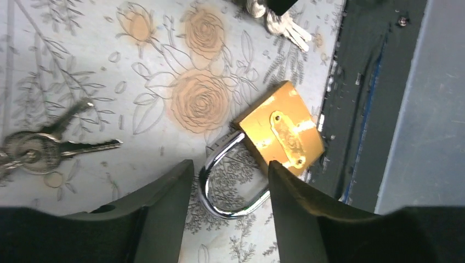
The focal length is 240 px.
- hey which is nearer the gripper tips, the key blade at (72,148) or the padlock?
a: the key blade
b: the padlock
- b
